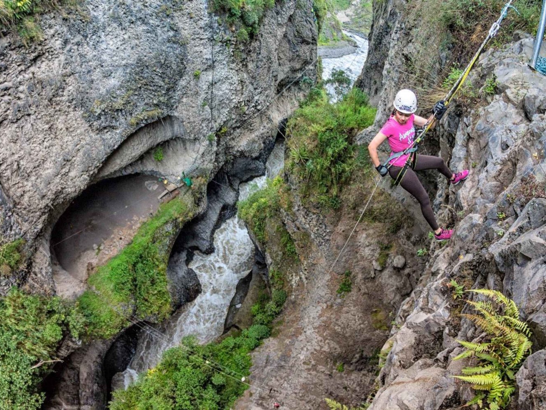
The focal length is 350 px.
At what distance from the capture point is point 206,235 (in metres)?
16.5

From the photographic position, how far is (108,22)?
11.9m

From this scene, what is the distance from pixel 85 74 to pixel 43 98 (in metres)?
1.58

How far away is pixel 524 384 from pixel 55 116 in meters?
13.2

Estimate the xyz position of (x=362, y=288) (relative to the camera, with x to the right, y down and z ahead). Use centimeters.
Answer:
(245, 231, 983)

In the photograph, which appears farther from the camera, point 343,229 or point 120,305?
point 120,305

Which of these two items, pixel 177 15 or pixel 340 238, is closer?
pixel 340 238

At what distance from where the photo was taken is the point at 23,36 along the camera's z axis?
34.0 feet

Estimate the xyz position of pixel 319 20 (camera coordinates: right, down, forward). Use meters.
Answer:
(2.67, -10.71, 20.72)

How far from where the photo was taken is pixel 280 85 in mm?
19131

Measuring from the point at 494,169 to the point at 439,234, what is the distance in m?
1.29

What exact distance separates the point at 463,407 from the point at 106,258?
43.8ft

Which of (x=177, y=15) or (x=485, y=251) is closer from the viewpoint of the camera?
(x=485, y=251)

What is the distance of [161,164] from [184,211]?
239 centimetres

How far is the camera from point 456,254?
531 centimetres

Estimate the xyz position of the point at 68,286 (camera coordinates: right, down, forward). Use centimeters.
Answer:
(-719, 286, 1221)

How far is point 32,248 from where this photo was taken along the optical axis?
1153cm

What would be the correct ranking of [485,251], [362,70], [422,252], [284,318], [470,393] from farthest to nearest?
[362,70] > [284,318] > [422,252] > [485,251] > [470,393]

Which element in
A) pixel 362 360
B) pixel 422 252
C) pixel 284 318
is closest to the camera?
pixel 422 252

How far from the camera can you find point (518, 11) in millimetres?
6783

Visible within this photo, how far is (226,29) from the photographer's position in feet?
46.3

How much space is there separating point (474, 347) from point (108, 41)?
13.4 m

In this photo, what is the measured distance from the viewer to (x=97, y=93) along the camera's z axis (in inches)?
476
